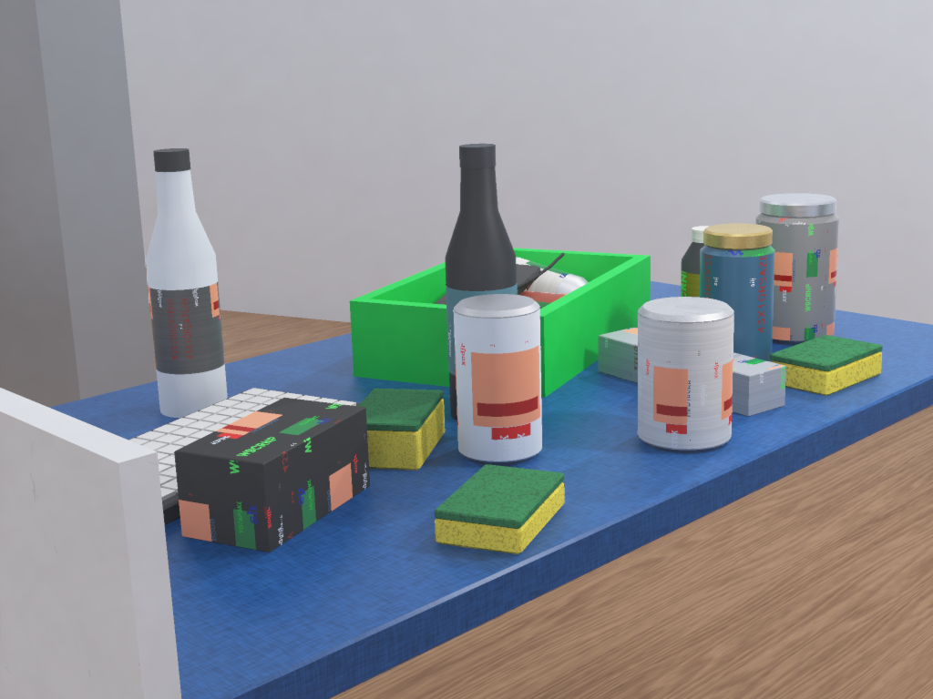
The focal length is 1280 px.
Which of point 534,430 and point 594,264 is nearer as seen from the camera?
point 534,430

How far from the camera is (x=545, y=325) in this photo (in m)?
1.136

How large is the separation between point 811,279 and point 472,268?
16.04 inches

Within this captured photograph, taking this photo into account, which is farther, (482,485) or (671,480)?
(671,480)

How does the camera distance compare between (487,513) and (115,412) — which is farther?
(115,412)

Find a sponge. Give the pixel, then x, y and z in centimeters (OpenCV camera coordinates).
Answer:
(829, 364), at (31.8, 1.3, 112.1)

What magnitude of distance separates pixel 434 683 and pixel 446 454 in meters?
1.056

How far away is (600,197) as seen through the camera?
3.779 meters

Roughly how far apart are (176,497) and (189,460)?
0.065 m

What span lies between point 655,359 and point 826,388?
0.732ft

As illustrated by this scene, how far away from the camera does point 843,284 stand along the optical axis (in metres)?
3.510

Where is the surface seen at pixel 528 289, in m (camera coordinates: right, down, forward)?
(0.068, -0.065, 1.385)

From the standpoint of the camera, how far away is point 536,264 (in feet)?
4.601

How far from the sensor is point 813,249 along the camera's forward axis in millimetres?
1267

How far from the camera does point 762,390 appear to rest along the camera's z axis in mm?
1081

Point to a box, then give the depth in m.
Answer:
(271, 472), 0.828 m

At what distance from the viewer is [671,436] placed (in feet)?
3.250

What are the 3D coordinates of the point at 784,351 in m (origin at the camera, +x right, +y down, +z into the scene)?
(0.289, 0.002, 1.167)

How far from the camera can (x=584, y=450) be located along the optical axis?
1008 millimetres
